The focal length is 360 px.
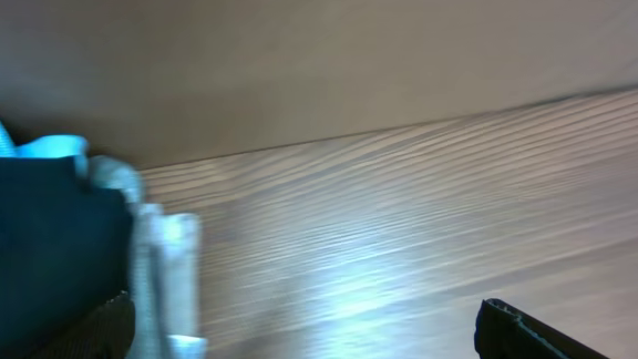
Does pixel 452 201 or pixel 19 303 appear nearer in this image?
pixel 19 303

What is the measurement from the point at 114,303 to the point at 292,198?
25.2 centimetres

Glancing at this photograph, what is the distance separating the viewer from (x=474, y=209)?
13.88 inches

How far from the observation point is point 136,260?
23.1 centimetres

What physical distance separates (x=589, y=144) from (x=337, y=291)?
318 millimetres

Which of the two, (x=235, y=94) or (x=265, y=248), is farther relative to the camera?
(x=265, y=248)

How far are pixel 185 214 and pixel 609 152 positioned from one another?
1.444 ft

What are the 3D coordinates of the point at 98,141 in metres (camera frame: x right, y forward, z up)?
(-0.158, 0.250, 0.027)

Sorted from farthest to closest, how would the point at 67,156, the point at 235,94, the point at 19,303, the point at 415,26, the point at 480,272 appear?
the point at 480,272
the point at 235,94
the point at 415,26
the point at 67,156
the point at 19,303

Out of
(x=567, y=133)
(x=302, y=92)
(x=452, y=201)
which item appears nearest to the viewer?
(x=302, y=92)

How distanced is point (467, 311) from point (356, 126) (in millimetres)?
194

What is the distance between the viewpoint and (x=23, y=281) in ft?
0.471

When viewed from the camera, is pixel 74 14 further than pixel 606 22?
No

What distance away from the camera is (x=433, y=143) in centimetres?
37.2

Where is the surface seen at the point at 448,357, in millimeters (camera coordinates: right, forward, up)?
(109, 303, -150)

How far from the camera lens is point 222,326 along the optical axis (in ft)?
0.956

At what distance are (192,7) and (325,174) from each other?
0.210 metres

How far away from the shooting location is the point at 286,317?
299 mm

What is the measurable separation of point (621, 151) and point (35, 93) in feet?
1.716

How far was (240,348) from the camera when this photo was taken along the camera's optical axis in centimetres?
28.7

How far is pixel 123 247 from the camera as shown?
0.214 metres

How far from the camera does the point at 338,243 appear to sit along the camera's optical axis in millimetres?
326

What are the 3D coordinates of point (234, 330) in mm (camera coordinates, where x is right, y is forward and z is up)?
(-70, 291, -125)
